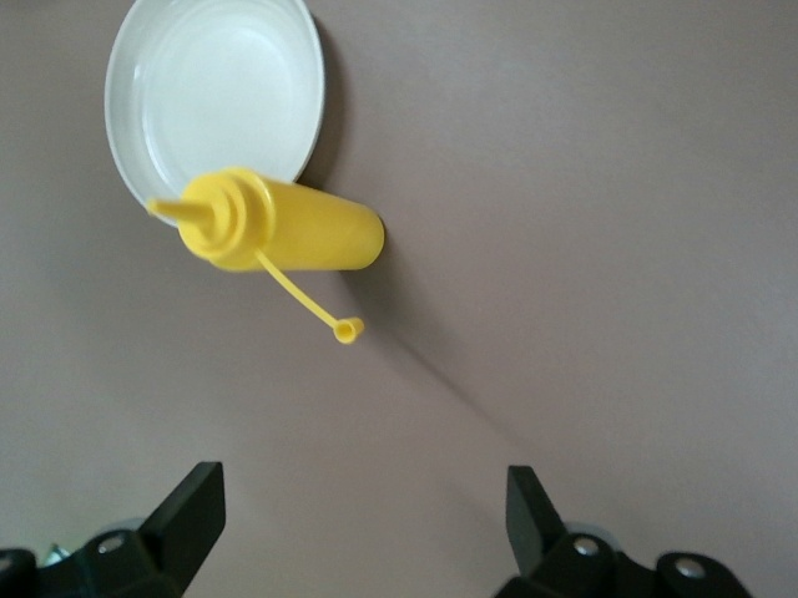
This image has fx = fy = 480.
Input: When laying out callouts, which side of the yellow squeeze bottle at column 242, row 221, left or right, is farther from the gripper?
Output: left
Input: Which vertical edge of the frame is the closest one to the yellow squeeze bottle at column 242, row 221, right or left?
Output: left
